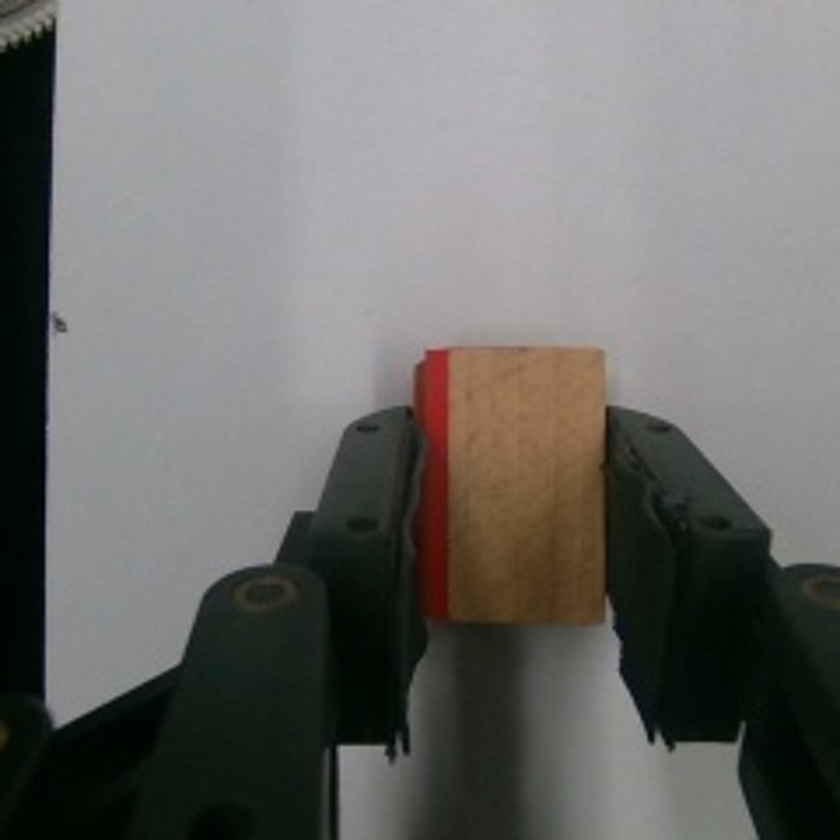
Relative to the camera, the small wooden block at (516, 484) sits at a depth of 8.2 centimetres.
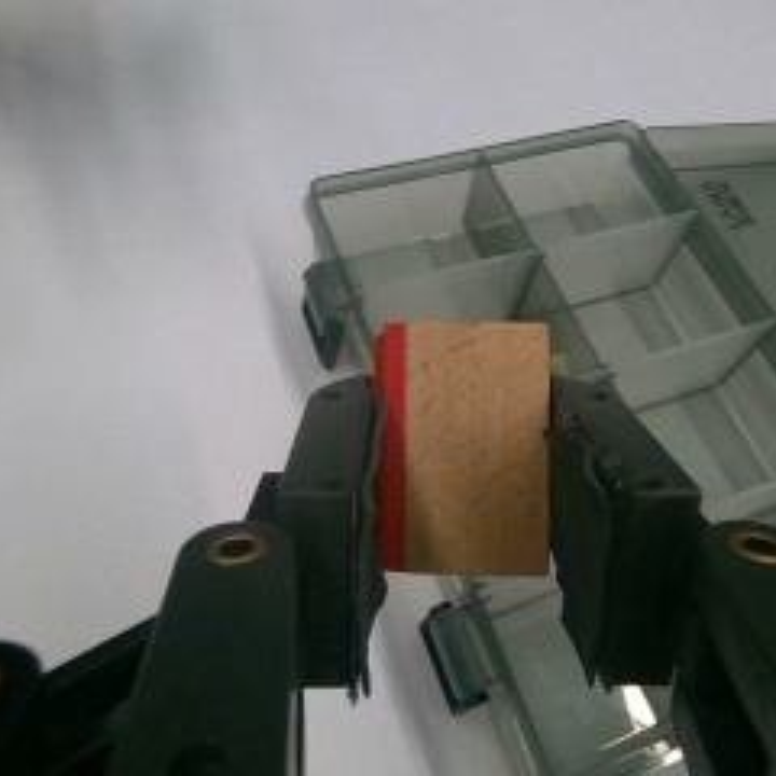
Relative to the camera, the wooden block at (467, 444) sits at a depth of 8.2 centimetres.
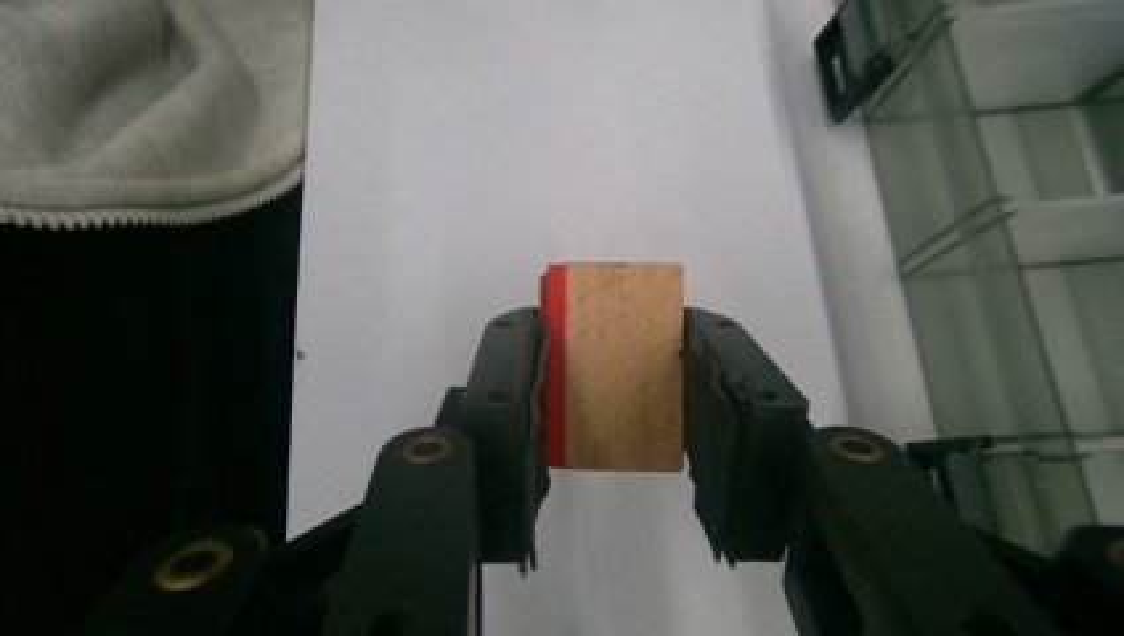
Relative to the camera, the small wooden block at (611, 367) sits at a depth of 8.2 centimetres.
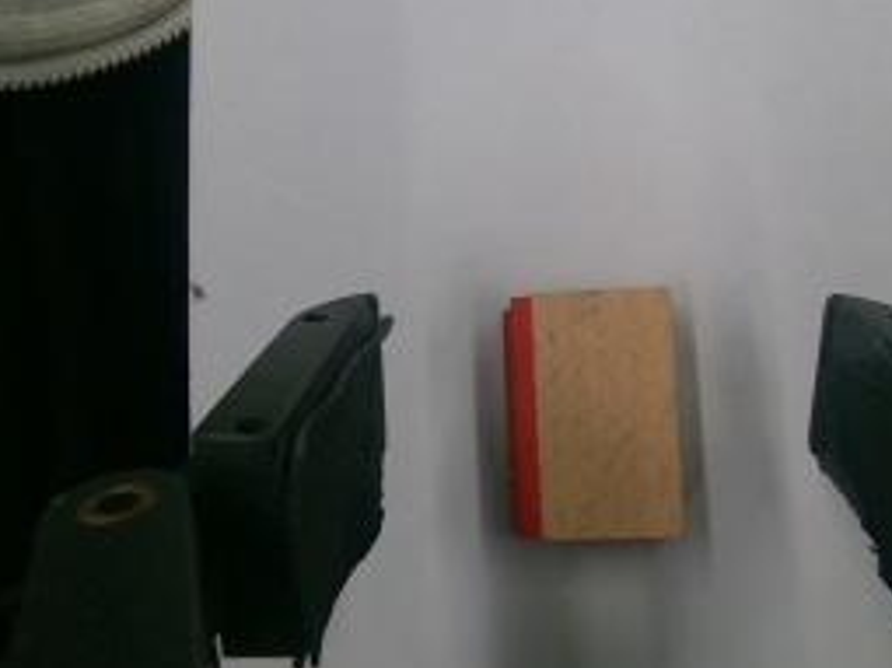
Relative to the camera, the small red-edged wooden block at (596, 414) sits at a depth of 10.8 centimetres.
